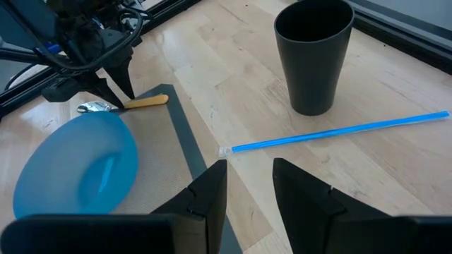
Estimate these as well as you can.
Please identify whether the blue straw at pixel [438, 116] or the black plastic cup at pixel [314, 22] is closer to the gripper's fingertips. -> black plastic cup
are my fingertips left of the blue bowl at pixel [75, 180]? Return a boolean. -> false
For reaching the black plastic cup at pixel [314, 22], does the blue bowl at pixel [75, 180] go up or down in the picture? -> up
